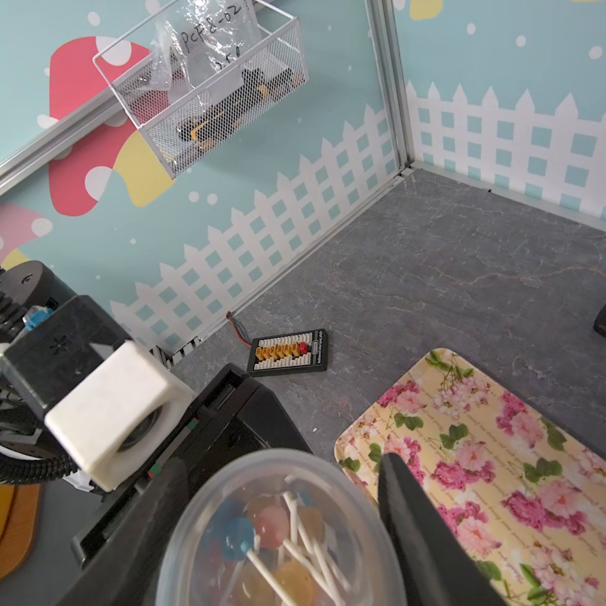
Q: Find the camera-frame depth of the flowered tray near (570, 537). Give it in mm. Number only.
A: 326
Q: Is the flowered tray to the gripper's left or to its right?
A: right
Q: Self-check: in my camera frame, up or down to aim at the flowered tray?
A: down
